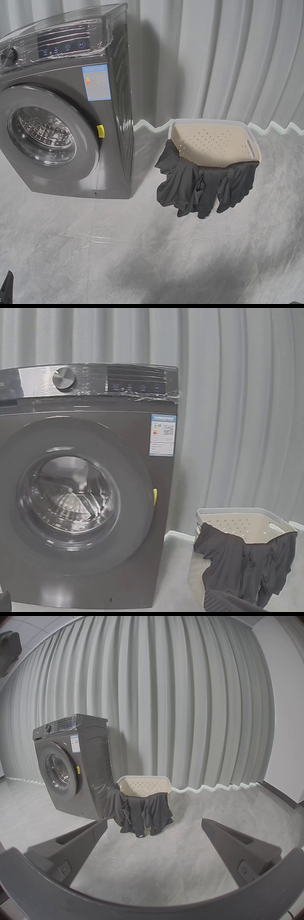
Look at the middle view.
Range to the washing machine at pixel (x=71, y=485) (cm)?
58.6 centimeters
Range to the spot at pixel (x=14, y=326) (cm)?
82.1 centimeters
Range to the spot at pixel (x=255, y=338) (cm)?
119.7 centimeters
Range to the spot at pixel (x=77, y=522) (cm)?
61.9 centimeters
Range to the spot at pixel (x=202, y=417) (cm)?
117.7 centimeters
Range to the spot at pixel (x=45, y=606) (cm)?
59.6 centimeters
